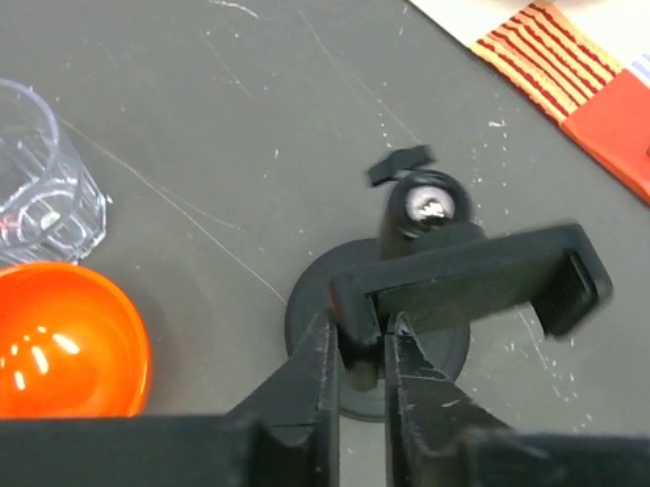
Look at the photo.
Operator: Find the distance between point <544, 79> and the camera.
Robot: I'd estimate 37.6 centimetres.
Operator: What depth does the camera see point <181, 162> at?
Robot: It's roughly 35.8 centimetres from the lens.
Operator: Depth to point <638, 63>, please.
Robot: Roughly 39.2 centimetres from the viewpoint.
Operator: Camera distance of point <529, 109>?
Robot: Maybe 37.8 centimetres.
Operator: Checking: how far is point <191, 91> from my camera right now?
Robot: Point <191, 91> sits about 37.9 centimetres away.
